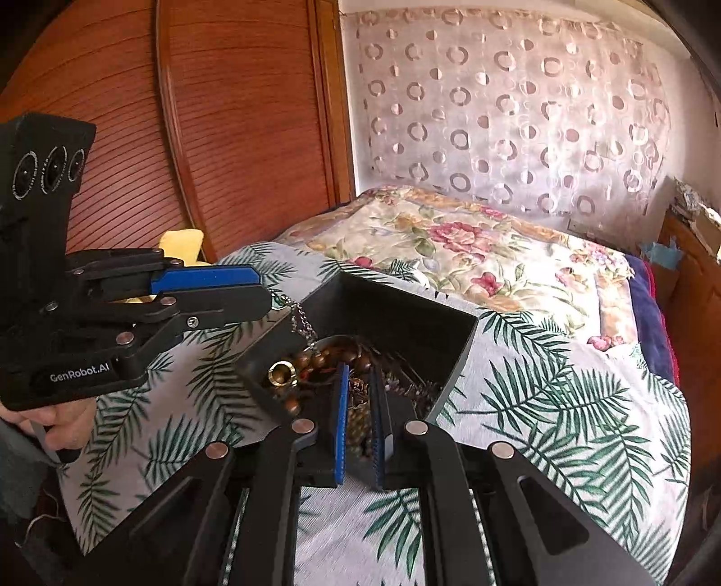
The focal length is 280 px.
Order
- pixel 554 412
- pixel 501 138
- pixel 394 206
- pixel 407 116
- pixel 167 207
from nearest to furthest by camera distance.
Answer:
pixel 554 412, pixel 167 207, pixel 394 206, pixel 501 138, pixel 407 116

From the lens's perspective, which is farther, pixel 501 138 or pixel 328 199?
pixel 501 138

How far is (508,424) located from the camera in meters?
0.174

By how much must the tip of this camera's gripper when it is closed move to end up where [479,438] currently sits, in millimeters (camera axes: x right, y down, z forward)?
(85, 60, 40)

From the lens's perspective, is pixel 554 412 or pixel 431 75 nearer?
pixel 554 412

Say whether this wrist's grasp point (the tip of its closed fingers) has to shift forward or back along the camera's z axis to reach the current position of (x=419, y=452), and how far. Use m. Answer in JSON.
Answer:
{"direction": "back", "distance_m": 0.057}

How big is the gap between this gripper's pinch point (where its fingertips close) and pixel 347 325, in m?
0.130

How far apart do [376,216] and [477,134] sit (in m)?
1.124

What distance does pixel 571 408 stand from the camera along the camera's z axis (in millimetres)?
168

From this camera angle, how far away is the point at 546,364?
20.7 centimetres

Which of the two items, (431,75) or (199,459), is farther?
(431,75)

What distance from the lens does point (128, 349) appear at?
0.065 metres

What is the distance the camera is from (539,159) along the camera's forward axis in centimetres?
133.8

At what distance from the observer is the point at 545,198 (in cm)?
146.2

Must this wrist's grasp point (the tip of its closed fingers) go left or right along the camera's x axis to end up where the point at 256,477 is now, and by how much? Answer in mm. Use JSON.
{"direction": "left", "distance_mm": 27}

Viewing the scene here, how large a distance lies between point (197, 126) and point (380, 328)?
87.9 cm

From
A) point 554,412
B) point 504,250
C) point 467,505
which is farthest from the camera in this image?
point 504,250

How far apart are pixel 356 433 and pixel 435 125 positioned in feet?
6.695

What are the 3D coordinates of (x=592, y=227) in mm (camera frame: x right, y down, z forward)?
(1585, -518, 1332)

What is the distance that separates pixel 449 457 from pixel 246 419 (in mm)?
184

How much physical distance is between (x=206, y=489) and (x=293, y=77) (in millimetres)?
1270

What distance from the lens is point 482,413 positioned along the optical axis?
0.607 feet

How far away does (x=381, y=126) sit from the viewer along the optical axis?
5.978 feet

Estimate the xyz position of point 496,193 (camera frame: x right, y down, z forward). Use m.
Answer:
(0.961, -0.777, 1.663)

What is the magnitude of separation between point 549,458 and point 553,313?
0.630 meters

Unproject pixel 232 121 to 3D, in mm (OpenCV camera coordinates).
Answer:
(-438, -629, 729)

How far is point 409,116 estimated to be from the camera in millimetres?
1657
